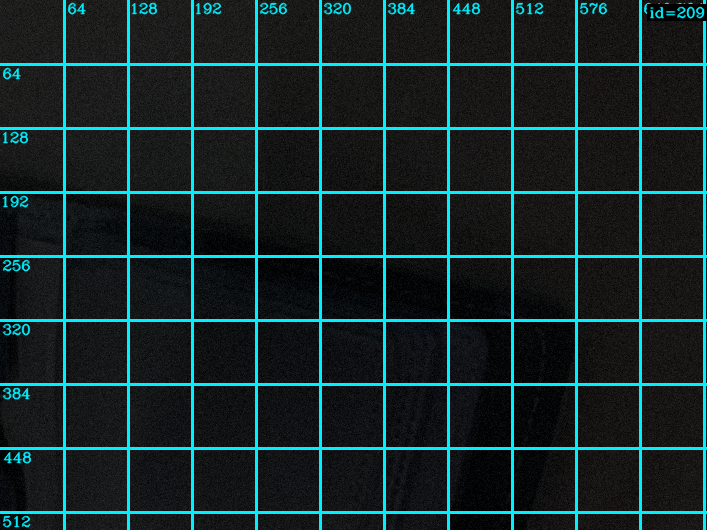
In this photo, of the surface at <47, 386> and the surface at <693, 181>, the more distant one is the surface at <47, 386>.
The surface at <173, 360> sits 4.1 in from the camera.
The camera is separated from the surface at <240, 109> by 4.2 in.
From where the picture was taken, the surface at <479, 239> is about 3.7 in away.
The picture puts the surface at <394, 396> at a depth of 3.6 in.
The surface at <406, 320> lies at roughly 3.6 in from the camera.
